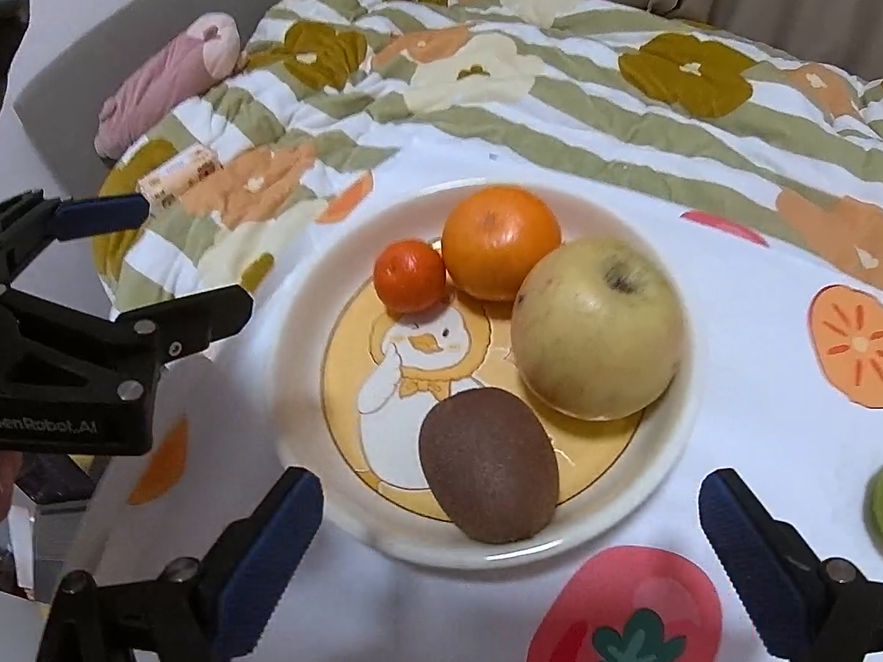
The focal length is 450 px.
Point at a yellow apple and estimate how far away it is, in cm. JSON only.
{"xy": [596, 312], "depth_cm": 15.3}
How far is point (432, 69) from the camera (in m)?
0.75
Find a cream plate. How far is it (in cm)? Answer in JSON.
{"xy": [347, 408], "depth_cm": 20.6}
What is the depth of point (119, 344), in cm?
8.6
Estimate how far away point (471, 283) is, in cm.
20.9
